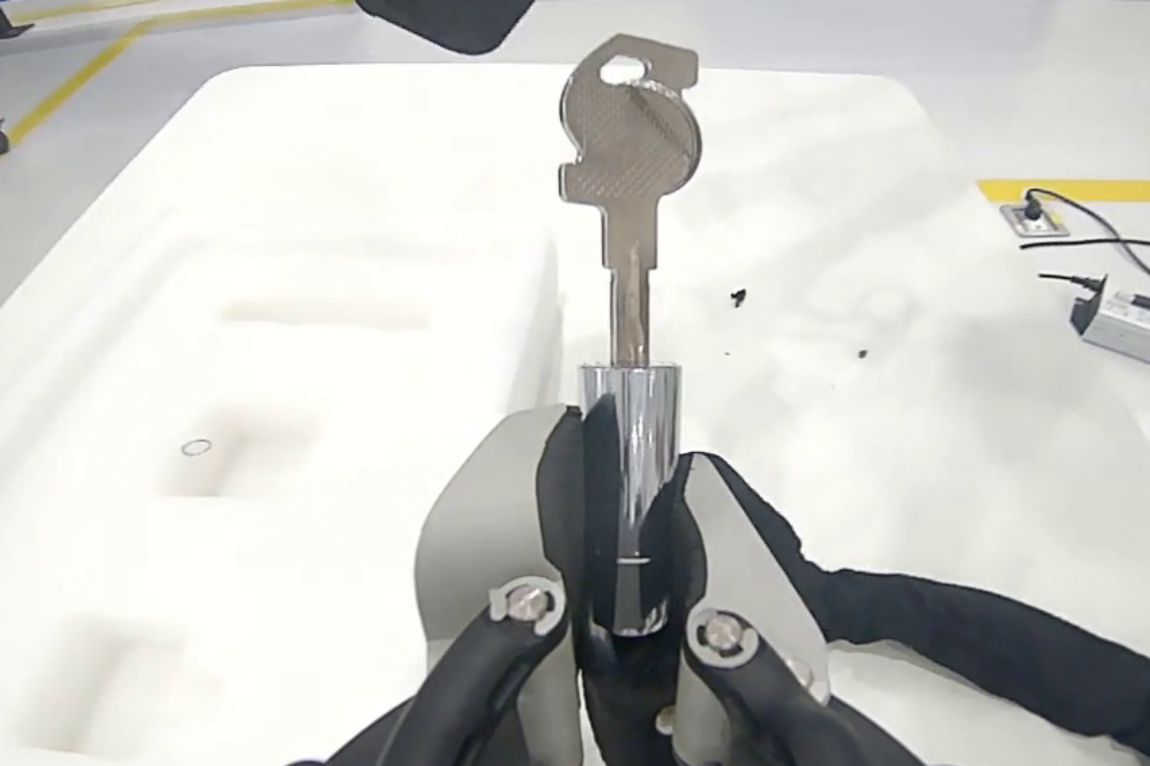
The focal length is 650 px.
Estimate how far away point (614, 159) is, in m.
0.107
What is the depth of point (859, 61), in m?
2.024
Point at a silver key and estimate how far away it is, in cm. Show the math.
Location: (640, 144)
Edges: (626, 367), (632, 37)
Span in the image = sqrt((632 - 626)**2 + (367 - 37)**2) = 330 px
Real span ~ 5.3 cm
Distance from the camera = focal length * real span / span in the image = 650 * 5.3 / 330 = 10.4 cm
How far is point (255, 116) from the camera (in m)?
0.484
